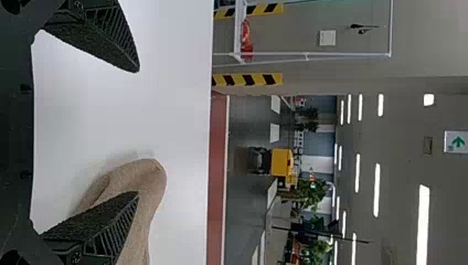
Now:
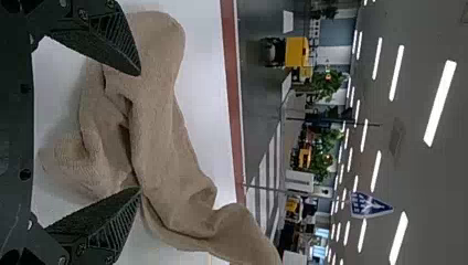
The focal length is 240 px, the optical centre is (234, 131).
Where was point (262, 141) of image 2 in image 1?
[244, 255]
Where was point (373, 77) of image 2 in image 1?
[356, 190]
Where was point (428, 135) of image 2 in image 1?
[420, 262]
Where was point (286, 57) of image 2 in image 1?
[272, 166]
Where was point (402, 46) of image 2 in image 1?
[378, 165]
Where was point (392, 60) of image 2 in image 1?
[371, 176]
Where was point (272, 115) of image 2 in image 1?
[256, 223]
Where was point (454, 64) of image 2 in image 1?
[427, 189]
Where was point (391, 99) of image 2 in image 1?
[375, 216]
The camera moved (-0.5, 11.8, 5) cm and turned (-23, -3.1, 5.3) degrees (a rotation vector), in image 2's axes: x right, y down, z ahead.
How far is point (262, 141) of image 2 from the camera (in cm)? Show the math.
In image 1: (244, 255)
Lens distortion: small
Without the rotation = (244, 255) rotated by (23, 3.1, -5.3) degrees = (261, 148)
Disparity in y = 148 − 141 = 7 px, too small to triangulate
Depth by eye ≈ 475.0 cm
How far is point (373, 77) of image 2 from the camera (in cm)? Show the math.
In image 1: (356, 190)
Lens distortion: small
Without the rotation = (356, 190) rotated by (23, 3.1, -5.3) degrees = (372, 80)
Disparity in y = 80 − 77 = 3 px, too small to triangulate
Depth by eye ≈ 775.9 cm
